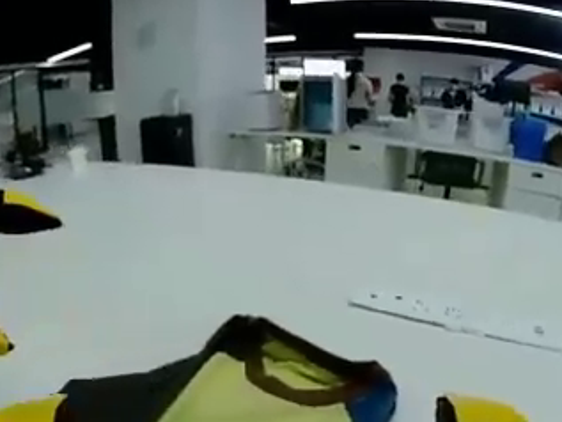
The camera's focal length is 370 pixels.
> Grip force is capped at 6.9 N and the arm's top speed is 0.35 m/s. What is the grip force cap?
6.9 N
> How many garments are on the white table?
One garment
> How far does the point at [249, 75] sit from the power strip located at [458, 318]? Roughly is fine. Answer in a sentence.
In the real scene, the power strip located at [458, 318] and the point at [249, 75] are separated by 3.16 metres, point to point.
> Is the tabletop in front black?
No, it's white.
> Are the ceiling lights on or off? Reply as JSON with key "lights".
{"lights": "on"}
